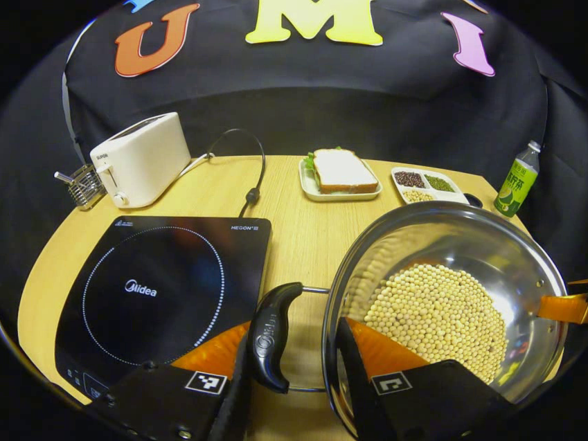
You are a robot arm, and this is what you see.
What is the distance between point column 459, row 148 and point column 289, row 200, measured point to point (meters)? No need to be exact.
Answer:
I'd say 0.56 m.
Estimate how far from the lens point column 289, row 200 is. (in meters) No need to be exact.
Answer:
Somewhere near 0.36 m.
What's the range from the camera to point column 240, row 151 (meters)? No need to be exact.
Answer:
It's roughly 0.55 m from the lens.
